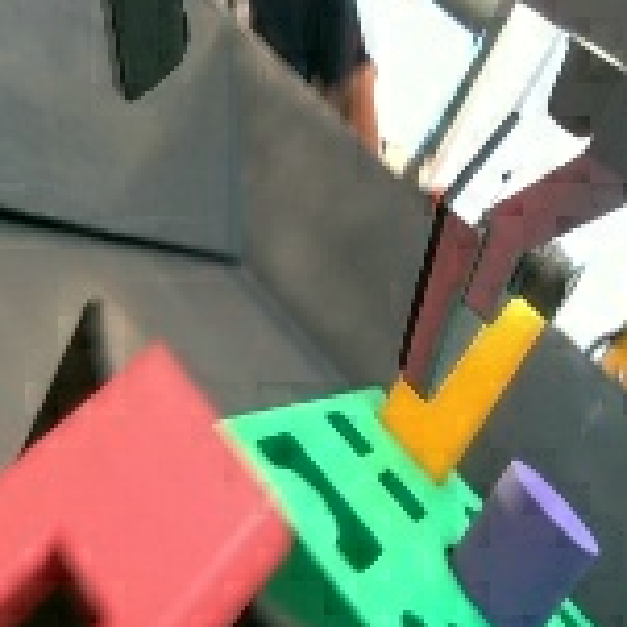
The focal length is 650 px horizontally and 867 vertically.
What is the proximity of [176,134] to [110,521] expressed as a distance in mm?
443

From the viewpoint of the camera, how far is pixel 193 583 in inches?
6.44

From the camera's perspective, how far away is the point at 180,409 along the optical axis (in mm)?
188

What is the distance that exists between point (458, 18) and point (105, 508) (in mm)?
2756

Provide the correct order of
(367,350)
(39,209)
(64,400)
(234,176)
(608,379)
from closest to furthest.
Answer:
(64,400) < (39,209) < (608,379) < (367,350) < (234,176)

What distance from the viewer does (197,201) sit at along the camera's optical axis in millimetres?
593

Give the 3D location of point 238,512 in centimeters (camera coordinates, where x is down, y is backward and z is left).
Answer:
(4.1, -17.6, 2.1)

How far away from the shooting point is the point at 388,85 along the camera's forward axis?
2.75 m

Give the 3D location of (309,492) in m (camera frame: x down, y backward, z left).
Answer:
(0.059, -0.289, 0.002)

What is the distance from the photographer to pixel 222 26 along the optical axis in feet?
2.22

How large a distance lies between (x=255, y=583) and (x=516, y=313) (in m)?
0.26

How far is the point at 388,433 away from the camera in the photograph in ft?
1.38

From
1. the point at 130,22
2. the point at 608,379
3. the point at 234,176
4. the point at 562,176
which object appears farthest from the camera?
the point at 234,176

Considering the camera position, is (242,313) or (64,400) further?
(242,313)

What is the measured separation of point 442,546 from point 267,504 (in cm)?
19.6

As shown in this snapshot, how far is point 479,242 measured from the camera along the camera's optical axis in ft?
0.36

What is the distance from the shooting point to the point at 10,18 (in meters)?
0.41

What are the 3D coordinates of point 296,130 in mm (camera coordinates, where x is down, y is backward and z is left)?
(-139, -660, 18)

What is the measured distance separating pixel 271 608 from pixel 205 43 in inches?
20.94

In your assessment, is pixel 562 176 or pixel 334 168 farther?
pixel 334 168

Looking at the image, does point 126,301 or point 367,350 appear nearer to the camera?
point 126,301

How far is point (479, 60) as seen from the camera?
2.58 metres

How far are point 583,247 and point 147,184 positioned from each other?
161.2 cm
